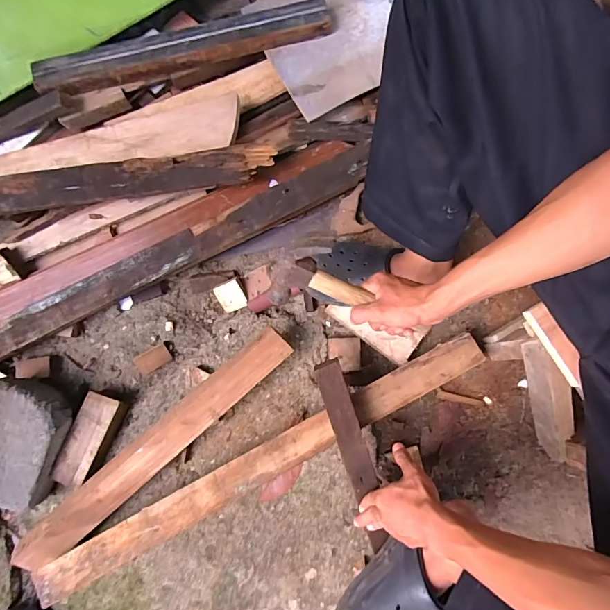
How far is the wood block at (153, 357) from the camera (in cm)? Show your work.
Opposite edges: (137, 369), (169, 349)
True size ≈ 7.1 cm
Apparent size = √((169 - 137)² + (369 - 349)²) = 38 px
Focal length ≈ 400 px
Distance from the camera = focal length × true size / apparent size = 400 × 7.1 / 38 = 74.7 cm
